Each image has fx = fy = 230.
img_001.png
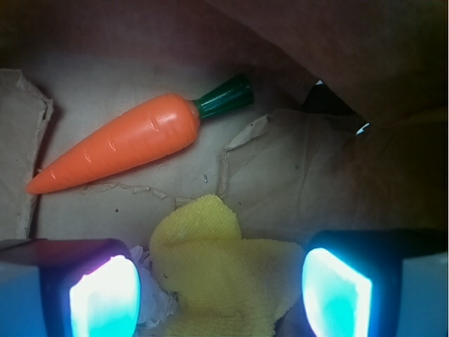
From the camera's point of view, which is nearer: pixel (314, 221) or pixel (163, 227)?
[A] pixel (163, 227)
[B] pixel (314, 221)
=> [A]
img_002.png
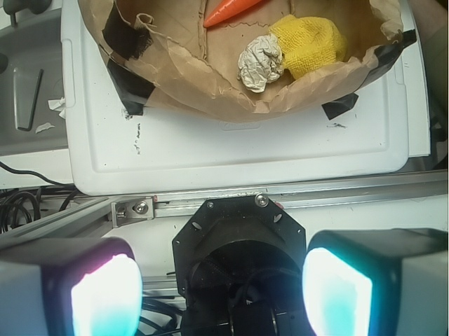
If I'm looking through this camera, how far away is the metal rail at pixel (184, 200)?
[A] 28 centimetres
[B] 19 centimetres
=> [A]
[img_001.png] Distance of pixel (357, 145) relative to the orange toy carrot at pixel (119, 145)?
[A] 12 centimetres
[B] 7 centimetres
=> [A]
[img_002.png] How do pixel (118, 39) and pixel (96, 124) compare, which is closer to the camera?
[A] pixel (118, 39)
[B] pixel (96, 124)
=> [A]
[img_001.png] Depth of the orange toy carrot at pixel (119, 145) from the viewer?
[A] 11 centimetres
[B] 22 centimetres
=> [A]
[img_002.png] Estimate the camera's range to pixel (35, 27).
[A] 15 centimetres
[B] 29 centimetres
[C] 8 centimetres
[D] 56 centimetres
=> [B]
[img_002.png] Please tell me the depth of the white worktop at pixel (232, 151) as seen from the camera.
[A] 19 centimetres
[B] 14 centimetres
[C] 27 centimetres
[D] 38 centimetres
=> [C]
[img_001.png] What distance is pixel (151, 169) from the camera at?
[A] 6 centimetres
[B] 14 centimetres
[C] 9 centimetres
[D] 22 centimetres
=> [B]
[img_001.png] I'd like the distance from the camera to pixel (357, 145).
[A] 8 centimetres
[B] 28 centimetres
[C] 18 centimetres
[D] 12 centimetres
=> [D]
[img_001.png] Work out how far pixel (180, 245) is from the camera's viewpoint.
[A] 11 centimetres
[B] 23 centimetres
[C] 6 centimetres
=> [A]
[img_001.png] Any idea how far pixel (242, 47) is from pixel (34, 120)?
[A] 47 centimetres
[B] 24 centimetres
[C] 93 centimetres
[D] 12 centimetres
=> [D]
